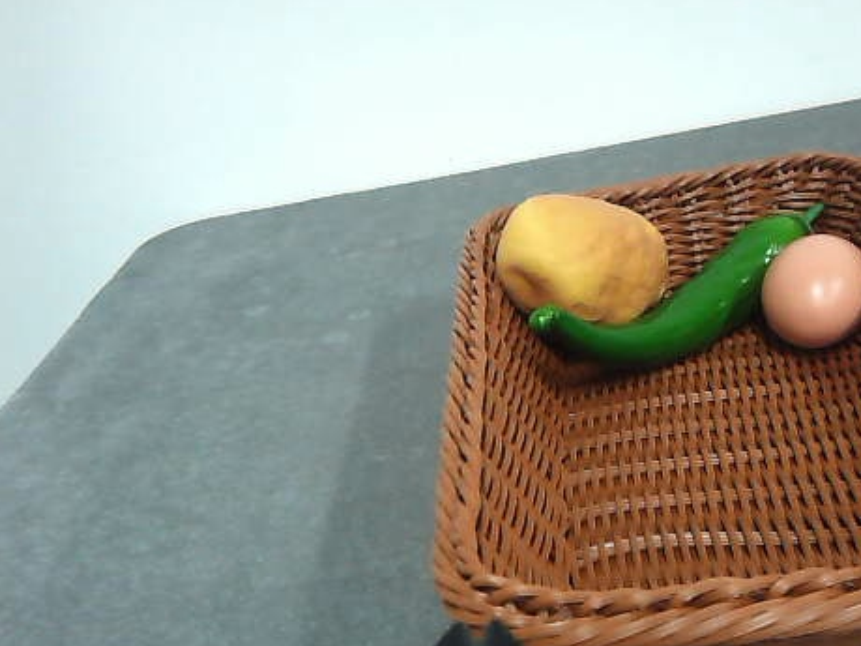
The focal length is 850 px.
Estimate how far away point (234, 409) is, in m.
0.436
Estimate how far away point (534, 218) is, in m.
0.351
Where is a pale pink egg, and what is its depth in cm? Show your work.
Pixel: (818, 291)
Edges: (817, 234), (817, 347)
Apparent span = 347 − 234 = 113 px
Physical span ≈ 5.0 cm
Depth = focal length × physical span / apparent span = 850 × 5.0 / 113 = 37.6 cm
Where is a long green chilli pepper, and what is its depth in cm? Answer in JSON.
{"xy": [680, 317], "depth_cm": 36.5}
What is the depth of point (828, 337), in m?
0.347
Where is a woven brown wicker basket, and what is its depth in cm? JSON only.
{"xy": [689, 613], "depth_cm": 19.1}
